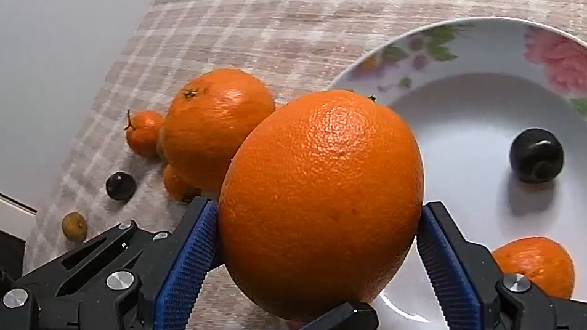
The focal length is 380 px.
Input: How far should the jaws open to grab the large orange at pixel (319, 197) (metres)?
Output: ~0.058 m
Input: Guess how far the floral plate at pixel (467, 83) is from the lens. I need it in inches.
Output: ~6.9 in
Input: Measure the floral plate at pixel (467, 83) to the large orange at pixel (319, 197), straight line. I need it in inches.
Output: ~4.5 in
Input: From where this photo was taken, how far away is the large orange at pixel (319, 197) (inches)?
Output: ~3.7 in
